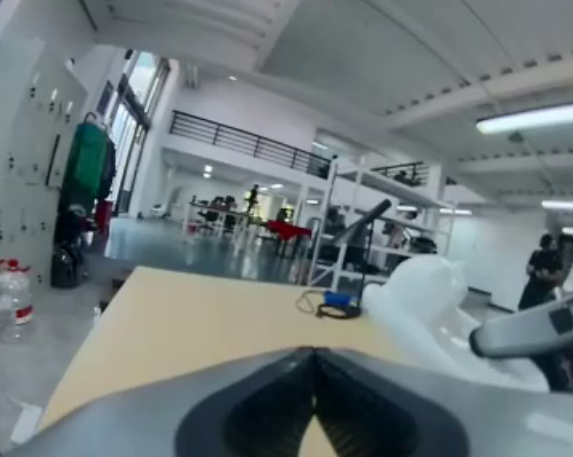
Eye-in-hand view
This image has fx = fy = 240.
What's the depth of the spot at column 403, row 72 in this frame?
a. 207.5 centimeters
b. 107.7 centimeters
a
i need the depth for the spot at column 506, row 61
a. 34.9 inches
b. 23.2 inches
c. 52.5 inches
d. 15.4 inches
c
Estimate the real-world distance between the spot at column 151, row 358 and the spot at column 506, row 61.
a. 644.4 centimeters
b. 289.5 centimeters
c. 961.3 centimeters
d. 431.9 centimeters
b
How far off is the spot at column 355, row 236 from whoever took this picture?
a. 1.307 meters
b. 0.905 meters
b
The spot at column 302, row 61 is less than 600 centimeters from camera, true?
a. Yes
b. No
a
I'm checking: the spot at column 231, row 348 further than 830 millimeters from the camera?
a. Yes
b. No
b
